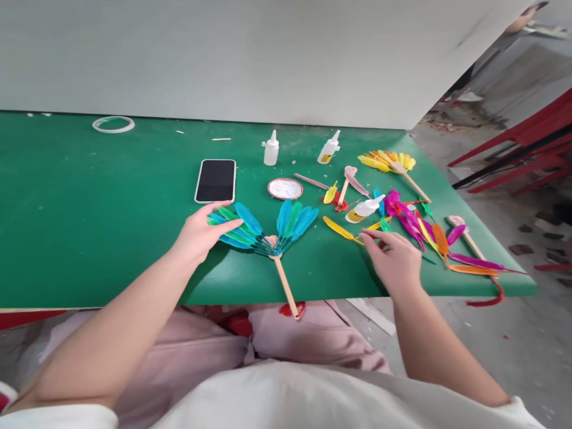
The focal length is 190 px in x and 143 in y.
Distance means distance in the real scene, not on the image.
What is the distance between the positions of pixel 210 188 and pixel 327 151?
282mm

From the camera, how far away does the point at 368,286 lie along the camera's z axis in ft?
1.02

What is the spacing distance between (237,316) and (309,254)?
1.063 feet

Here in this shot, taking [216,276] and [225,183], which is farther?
[225,183]

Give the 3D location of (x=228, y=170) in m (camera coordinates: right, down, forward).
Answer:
(-0.128, -0.127, 0.403)

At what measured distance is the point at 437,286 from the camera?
34.5 cm

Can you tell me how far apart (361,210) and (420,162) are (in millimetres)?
348

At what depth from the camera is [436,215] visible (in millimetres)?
421

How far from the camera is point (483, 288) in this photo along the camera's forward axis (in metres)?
0.35

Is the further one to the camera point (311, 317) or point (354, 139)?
point (354, 139)

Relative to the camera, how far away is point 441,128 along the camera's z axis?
2.07m

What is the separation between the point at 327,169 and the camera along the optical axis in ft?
1.51

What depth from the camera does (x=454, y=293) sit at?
34.7 cm

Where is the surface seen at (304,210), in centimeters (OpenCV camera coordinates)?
(3.2, -0.8, 33.7)

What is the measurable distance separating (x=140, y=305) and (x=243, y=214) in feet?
0.65

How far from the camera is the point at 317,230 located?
353 millimetres

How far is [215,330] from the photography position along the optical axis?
0.35 meters

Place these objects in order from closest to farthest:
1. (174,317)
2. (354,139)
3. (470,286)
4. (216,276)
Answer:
(216,276)
(174,317)
(470,286)
(354,139)

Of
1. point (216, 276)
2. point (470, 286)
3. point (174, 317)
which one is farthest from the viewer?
point (470, 286)

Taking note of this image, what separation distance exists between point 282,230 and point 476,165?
2294mm

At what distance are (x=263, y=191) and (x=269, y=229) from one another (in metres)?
0.11

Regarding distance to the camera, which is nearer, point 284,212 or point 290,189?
point 284,212

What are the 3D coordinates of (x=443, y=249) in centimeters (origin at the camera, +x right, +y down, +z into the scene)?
(28.6, 8.5, 36.7)
